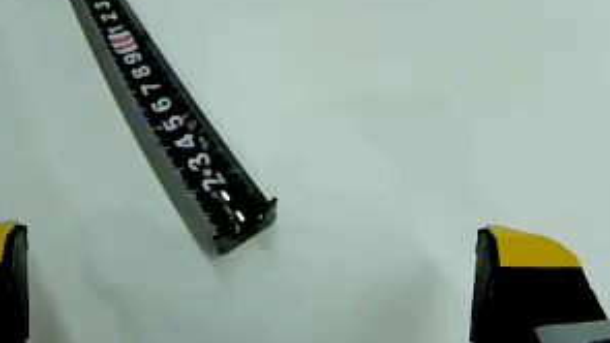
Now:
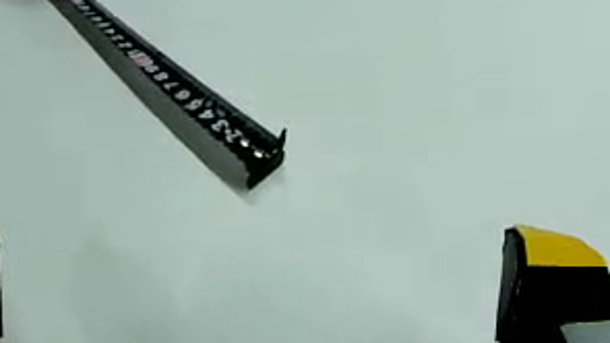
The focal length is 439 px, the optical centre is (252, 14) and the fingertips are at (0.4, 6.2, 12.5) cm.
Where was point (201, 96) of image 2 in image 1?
[184, 111]
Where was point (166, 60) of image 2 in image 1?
[151, 49]
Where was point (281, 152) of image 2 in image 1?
[268, 214]
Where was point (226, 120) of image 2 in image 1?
[208, 156]
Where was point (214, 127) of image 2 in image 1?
[190, 163]
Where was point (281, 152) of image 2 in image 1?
[268, 214]
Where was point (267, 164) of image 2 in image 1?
[251, 228]
